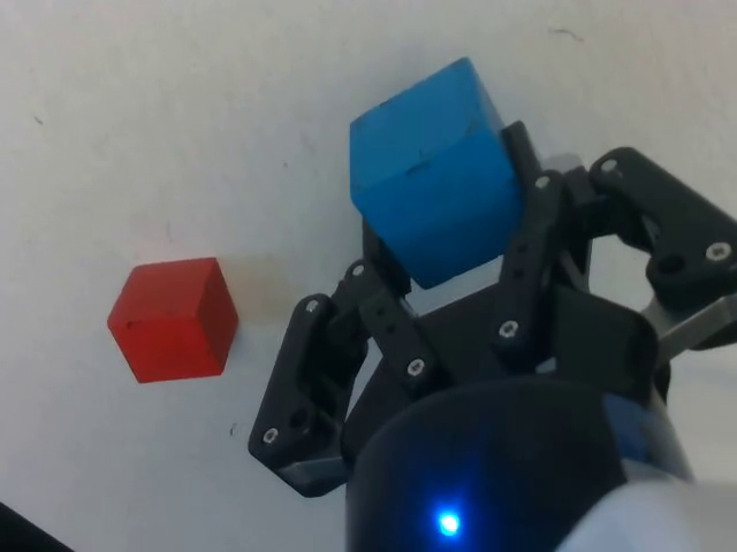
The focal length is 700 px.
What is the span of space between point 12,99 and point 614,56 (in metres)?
0.289

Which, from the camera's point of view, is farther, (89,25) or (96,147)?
(96,147)

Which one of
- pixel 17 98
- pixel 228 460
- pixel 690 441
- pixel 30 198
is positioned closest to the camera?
pixel 17 98

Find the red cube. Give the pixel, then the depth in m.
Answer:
(174, 319), 0.367 m

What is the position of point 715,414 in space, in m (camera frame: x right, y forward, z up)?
(0.228, 0.468, -0.084)

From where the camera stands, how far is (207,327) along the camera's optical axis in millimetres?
380

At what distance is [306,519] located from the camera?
57.1cm

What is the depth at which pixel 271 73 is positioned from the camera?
13.09 inches

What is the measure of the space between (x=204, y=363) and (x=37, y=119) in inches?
5.96

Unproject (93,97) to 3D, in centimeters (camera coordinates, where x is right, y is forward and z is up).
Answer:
(-13.5, 34.5, 9.4)

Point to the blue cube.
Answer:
[437,173]

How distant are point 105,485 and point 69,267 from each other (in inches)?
8.65

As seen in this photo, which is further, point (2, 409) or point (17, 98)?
point (2, 409)

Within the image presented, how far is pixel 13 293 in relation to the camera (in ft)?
1.409

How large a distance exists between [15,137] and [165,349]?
0.132 metres

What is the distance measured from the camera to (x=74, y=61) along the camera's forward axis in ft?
1.097

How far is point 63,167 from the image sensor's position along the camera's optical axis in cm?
37.1

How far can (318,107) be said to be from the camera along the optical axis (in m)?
0.342

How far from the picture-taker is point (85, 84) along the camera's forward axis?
0.341 metres
